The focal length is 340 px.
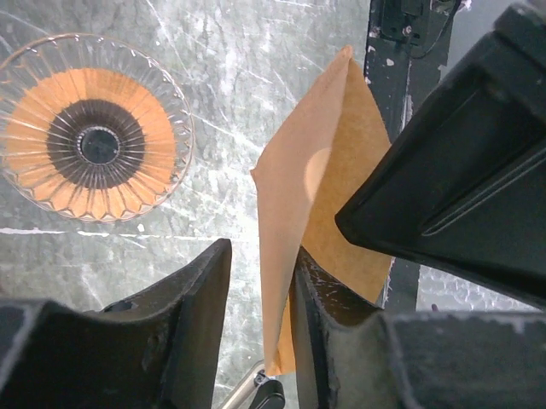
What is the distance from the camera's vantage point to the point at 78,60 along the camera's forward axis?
0.186m

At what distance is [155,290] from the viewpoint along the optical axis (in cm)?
9.1

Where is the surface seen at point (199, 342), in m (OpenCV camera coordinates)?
(-0.020, 0.038, 0.093)

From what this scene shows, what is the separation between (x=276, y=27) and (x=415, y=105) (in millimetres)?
209

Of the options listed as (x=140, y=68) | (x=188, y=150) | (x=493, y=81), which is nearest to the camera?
(x=493, y=81)

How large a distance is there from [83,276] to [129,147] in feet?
0.667

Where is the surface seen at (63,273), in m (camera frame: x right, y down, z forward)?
(-0.223, 0.071, 0.353)

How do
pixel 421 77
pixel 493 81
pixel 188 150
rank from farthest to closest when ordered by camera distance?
pixel 421 77
pixel 188 150
pixel 493 81

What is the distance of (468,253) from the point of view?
0.304 ft

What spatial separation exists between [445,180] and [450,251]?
22mm

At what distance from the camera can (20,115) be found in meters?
0.172

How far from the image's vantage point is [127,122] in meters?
0.226

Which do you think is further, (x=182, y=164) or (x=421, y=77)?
(x=421, y=77)

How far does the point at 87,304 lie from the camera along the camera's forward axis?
1.189ft

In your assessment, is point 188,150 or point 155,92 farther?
point 188,150

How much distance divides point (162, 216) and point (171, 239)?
0.029 meters

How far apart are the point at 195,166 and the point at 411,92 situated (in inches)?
11.85

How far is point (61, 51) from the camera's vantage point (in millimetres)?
170

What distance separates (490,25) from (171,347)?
1.955 feet

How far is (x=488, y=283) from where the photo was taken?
9.0 centimetres

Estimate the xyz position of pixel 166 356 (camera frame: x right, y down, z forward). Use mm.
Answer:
(-22, 32, 70)

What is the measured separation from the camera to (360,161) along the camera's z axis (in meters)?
0.133
